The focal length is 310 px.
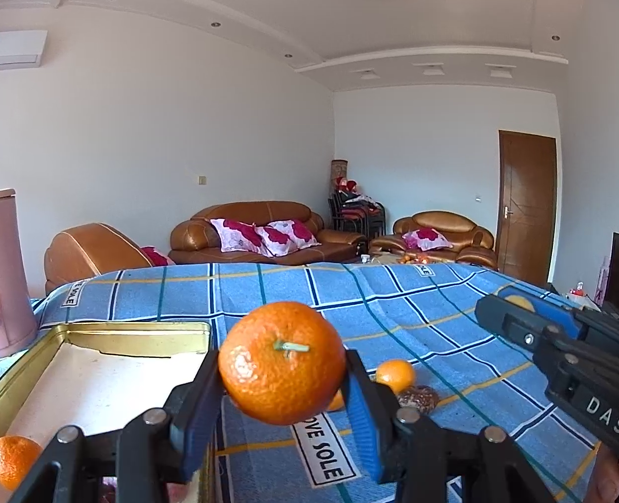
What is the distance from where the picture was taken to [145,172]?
2343 mm

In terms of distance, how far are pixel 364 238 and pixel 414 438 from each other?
148.05 inches

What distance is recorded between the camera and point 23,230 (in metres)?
1.491

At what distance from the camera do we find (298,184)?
4.095 meters

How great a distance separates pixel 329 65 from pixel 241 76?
1.289 meters

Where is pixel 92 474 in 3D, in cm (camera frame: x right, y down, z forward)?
(-5.7, 5.8, 4.8)

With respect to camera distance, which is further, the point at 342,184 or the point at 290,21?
the point at 342,184

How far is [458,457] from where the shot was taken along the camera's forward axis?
0.060 metres

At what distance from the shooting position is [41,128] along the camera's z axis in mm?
1482

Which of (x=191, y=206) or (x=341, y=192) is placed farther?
(x=341, y=192)

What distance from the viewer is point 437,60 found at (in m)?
3.049

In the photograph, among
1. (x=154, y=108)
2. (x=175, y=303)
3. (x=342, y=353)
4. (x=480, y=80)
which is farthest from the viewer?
(x=480, y=80)

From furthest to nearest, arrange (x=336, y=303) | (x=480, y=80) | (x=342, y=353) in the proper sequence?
(x=480, y=80) > (x=336, y=303) > (x=342, y=353)

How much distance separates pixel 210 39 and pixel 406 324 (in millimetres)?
3481

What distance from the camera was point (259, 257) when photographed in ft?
8.059

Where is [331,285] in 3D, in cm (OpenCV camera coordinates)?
(3.4, 5.3, 48.0)

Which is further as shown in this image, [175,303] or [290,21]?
[290,21]

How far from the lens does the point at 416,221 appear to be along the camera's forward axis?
383.1 centimetres

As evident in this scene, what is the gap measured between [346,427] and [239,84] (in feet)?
11.816

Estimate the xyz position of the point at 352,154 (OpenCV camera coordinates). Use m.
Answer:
(0.695, -1.535, 4.630)

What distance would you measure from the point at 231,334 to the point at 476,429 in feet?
0.800

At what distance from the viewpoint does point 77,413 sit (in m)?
0.182

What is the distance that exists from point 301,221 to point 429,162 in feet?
6.816
